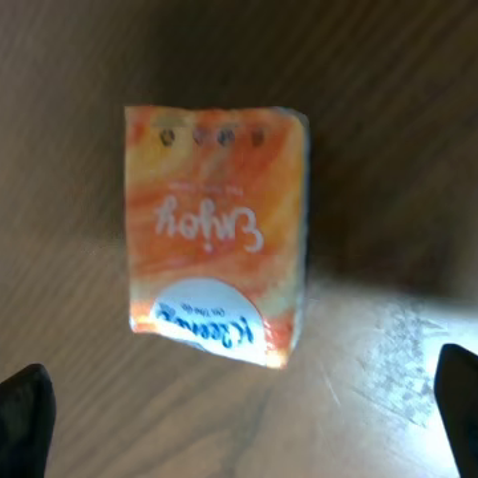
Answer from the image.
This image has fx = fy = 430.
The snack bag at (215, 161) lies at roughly 12.0 centimetres from the camera.
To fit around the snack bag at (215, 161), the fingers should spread 5.4 centimetres.
